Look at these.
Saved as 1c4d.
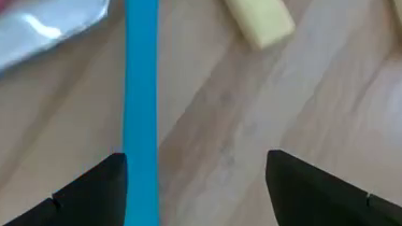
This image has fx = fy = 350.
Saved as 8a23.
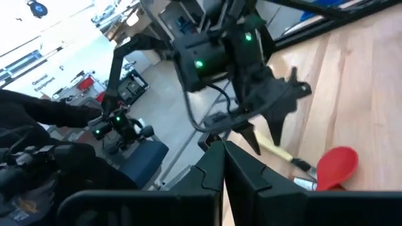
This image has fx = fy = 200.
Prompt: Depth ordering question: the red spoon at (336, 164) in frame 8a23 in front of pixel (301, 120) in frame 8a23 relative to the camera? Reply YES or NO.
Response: YES

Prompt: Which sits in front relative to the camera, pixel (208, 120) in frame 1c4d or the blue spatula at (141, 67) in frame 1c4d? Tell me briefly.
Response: Should be the blue spatula at (141, 67) in frame 1c4d.

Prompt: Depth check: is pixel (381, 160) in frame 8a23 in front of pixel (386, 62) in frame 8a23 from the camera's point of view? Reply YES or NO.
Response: YES

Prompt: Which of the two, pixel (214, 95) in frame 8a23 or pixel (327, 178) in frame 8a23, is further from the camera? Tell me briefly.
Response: My answer is pixel (214, 95) in frame 8a23.

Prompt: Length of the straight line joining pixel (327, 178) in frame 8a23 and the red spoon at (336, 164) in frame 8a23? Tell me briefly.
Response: Looks like 23 mm.

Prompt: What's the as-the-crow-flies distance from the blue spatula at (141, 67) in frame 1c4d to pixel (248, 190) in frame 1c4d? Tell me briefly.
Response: Looks like 78 mm.

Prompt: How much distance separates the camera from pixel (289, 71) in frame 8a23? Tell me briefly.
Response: About 546 mm from the camera.

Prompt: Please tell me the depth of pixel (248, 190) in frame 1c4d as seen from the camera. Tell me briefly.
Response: Depth: 155 mm.

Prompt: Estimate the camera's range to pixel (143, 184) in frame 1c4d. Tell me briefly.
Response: About 115 mm.

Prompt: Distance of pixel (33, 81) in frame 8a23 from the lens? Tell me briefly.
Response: Estimated at 4269 mm.

